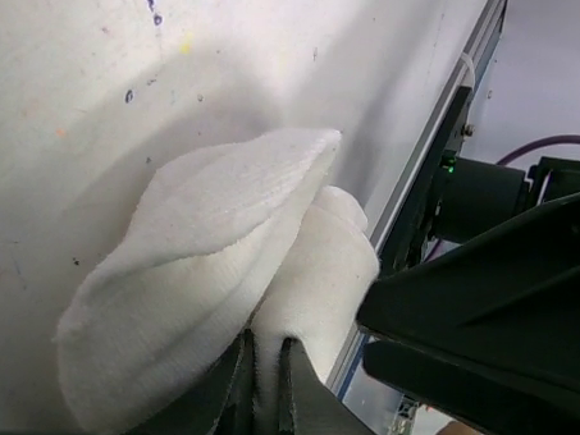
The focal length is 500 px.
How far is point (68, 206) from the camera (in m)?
0.083
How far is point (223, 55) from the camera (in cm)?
11.0
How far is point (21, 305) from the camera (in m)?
0.080
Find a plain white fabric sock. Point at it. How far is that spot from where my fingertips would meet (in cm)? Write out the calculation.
Where the fingertips would meet: pixel (270, 347), depth ≈ 14.9 cm
Plain white fabric sock: pixel (159, 310), depth ≈ 10.3 cm
Forward = object depth - fingertip depth = 10.3 - 14.9 = -4.6 cm
Right of the fingertips ≈ -2.1 cm
Down from the fingertips ≈ -1.3 cm
Total distance = √(forward² + right² + down²) = √((-4.6)² + (-2.1)² + (-1.3)²) = 5.2 cm
